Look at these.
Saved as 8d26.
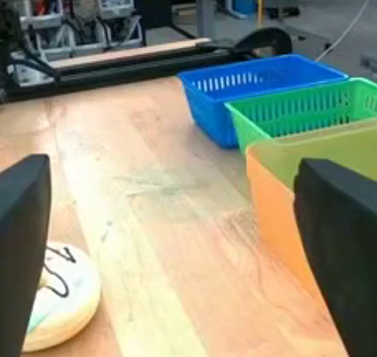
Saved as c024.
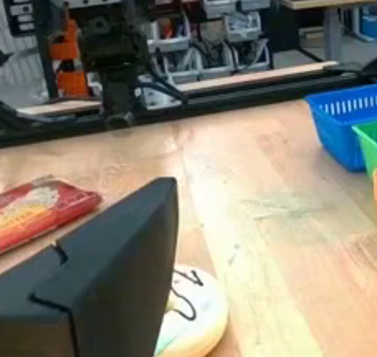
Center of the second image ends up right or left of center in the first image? Left
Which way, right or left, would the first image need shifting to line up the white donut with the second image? Right
